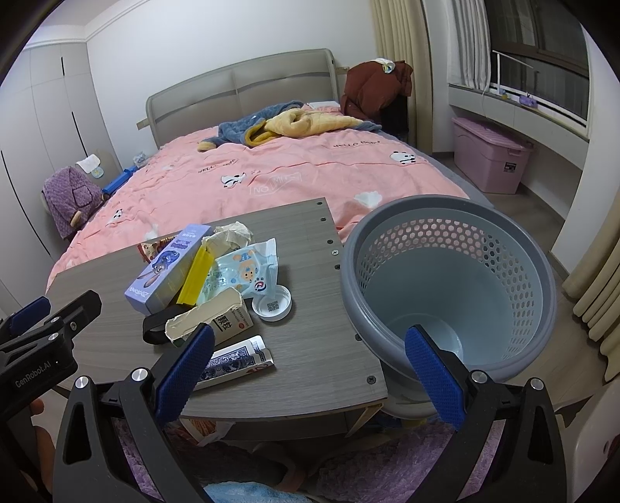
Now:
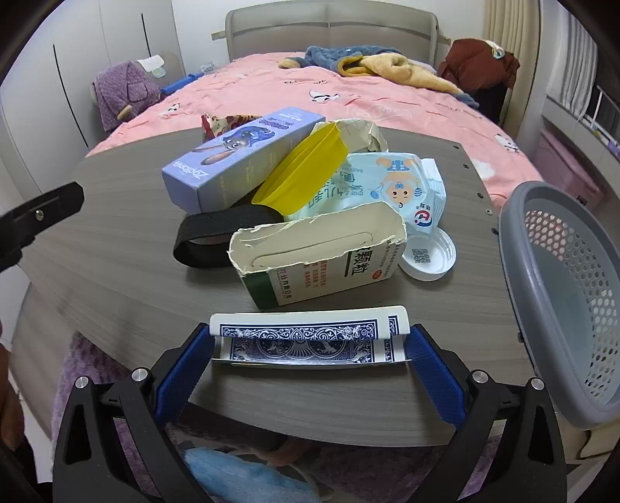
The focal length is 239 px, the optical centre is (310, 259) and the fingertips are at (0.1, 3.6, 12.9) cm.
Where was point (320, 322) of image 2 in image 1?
[219, 355]
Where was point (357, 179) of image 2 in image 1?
[223, 274]
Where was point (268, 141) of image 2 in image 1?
[176, 261]
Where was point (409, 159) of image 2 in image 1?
[251, 249]
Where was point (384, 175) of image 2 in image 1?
[238, 266]
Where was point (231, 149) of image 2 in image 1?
[157, 274]
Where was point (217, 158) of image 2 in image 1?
[151, 281]
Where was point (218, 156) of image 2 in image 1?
[151, 279]
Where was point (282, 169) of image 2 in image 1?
[190, 275]
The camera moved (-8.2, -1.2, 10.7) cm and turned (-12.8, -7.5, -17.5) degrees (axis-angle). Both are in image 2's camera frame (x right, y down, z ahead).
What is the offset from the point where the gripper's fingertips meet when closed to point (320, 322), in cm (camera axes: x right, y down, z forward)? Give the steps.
Match in image 1: (219, 355)
Lens distortion: too large to triangulate
Depth ≈ 10.3 cm
Right of the camera = (x - centre x) × depth / focal length = (320 - 310) × 10.3 / 239 = 0.4 cm
Down from the camera = (y - centre y) × depth / focal length = (322 - 259) × 10.3 / 239 = 2.7 cm
Offset = (right, down, depth) - fingertips = (0.4, 2.7, 10.3) - (0.1, 3.6, 12.9) = (0.3, -0.9, -2.6) cm
If I closed now, would that point be between the fingertips? maybe
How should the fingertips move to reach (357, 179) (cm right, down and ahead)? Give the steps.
Match in image 1: (223, 274)
Lens distortion: too large to triangulate
Depth ≈ 14.0 cm
Right of the camera ≈ 2.9 cm
Down from the camera ≈ -4.9 cm
Offset = (right, down, depth) - fingertips = (2.9, -4.9, 14.0) - (0.1, 3.6, 12.9) = (2.8, -8.5, 1.1) cm
If I closed now, would that point be between the fingertips? no
